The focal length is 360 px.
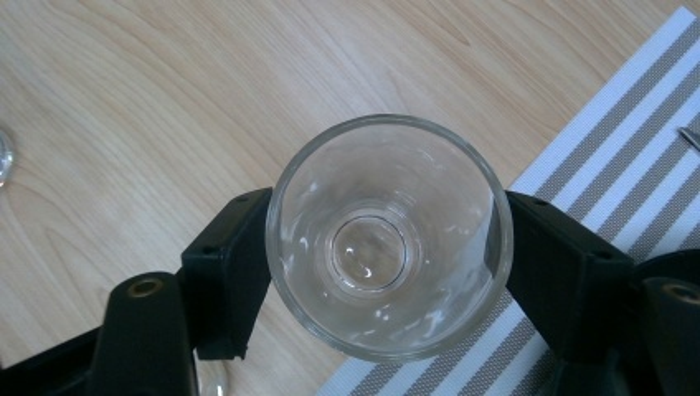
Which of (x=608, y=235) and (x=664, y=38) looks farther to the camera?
(x=664, y=38)

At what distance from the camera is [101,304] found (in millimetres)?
207

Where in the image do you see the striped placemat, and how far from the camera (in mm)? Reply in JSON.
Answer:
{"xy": [628, 165], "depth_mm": 241}

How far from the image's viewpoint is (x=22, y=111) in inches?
8.92

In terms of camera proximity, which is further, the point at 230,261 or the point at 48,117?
the point at 48,117

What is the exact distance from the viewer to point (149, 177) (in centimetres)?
22.3

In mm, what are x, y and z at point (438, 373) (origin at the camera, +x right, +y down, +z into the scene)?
(53, 103, 210)

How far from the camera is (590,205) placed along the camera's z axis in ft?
0.769

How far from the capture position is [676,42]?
0.263m

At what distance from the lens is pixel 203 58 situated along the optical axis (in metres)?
0.240

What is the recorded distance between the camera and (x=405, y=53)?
9.78 inches

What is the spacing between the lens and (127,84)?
9.19 inches

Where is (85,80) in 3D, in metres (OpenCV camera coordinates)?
(-0.173, -0.078, 0.233)

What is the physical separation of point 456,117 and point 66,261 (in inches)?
10.18

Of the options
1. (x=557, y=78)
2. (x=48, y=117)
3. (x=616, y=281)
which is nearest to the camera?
(x=616, y=281)

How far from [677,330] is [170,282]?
0.086 m

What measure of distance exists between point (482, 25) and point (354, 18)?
0.093m

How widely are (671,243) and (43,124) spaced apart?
0.412m
